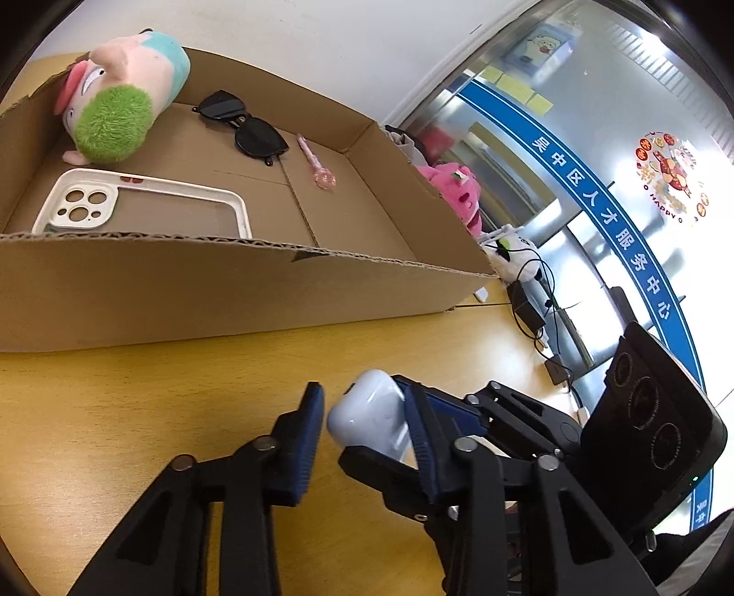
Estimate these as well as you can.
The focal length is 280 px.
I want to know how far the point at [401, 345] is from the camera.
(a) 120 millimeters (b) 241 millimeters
b
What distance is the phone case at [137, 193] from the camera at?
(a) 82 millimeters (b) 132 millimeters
b
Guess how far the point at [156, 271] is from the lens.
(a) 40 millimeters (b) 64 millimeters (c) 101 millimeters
b
